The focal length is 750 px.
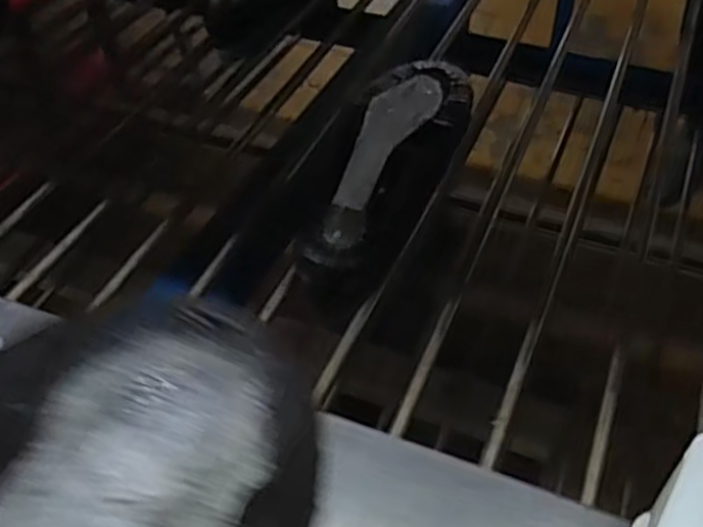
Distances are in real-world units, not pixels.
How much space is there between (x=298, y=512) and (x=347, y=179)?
17.59 inches

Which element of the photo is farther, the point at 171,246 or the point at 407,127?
the point at 171,246

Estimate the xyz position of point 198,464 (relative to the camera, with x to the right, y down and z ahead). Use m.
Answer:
(-0.036, 0.048, 0.181)

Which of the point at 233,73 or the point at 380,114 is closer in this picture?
the point at 380,114

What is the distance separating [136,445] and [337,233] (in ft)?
1.330

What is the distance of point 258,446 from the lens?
0.195 m

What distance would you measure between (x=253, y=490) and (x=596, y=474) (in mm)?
361

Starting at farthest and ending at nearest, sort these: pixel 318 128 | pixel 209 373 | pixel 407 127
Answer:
pixel 318 128
pixel 407 127
pixel 209 373

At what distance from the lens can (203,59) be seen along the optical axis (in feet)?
2.773

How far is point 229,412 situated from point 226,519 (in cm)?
3.7

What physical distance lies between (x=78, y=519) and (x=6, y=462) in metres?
0.020

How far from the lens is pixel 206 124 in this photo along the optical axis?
0.840 m

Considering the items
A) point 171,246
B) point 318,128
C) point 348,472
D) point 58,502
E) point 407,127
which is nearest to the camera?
point 58,502

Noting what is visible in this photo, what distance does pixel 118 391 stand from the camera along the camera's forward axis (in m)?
0.195

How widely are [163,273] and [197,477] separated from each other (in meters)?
0.665

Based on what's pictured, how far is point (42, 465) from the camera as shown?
0.537 feet

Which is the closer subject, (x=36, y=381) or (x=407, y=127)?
(x=36, y=381)

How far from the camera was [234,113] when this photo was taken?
866 mm

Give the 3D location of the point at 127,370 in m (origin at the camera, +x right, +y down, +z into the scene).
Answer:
(-0.060, 0.029, 0.204)

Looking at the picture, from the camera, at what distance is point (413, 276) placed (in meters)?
0.927

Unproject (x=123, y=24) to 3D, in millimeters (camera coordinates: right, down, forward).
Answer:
(-258, -272, 865)

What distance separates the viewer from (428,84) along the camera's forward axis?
685 millimetres

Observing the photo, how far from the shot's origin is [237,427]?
7.81 inches
